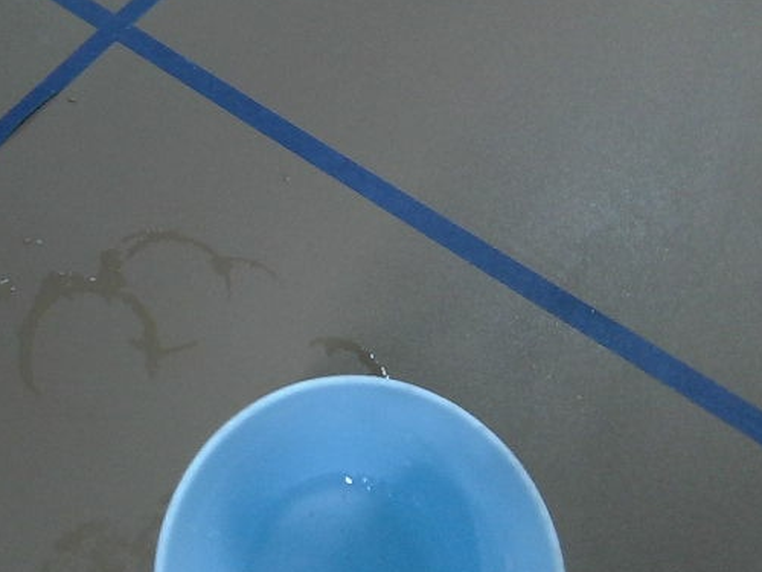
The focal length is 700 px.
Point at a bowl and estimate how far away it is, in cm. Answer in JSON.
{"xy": [358, 539], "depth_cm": 20.5}
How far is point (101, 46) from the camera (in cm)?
29.0
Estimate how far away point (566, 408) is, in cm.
22.5
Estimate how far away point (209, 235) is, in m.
0.25
